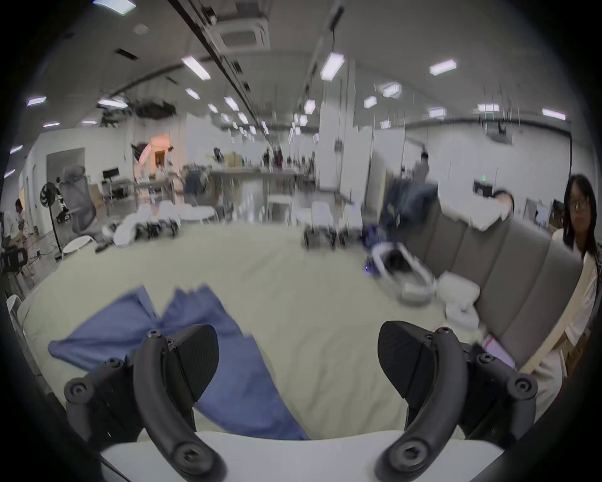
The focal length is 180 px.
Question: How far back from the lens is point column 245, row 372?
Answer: Around 0.28 meters

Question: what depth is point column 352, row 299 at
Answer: Around 0.51 meters

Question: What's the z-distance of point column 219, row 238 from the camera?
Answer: Around 0.84 meters

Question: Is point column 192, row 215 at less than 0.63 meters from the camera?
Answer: No

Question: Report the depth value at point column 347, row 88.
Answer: Around 4.50 meters

